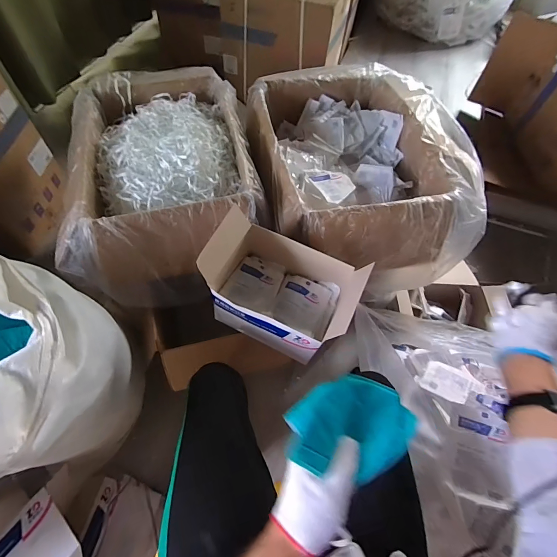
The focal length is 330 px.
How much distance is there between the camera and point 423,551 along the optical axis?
0.547 m

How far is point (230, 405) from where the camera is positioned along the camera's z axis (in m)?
0.637

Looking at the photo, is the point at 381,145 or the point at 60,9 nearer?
the point at 381,145

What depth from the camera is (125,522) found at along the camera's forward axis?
33.13 inches

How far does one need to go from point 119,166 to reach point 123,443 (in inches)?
32.62

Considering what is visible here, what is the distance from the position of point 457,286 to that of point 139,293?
1.104 meters

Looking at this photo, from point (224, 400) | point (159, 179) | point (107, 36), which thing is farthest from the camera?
point (107, 36)

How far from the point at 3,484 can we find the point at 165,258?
0.794 metres

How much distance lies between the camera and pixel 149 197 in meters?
0.840

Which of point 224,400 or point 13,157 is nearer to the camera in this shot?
point 224,400

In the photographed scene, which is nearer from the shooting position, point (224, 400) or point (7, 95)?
point (224, 400)

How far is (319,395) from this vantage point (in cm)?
35.5

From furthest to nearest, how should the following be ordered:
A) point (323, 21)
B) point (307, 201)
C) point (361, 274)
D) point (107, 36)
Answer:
1. point (107, 36)
2. point (323, 21)
3. point (307, 201)
4. point (361, 274)

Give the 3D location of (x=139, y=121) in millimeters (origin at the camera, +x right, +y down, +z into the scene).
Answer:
(-425, -479, 967)

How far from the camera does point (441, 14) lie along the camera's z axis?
2078 millimetres

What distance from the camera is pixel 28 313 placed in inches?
20.71

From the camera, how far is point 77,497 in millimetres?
856

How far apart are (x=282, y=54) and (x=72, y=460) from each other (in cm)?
188.2

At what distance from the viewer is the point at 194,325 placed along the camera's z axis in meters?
1.028

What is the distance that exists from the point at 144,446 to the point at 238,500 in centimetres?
59.4

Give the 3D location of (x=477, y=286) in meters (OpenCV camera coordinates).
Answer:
(0.724, 0.027, 1.233)

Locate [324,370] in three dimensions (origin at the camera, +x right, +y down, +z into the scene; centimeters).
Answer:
(16.8, 33.6, 121.6)

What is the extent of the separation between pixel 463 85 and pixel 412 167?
4.807 feet
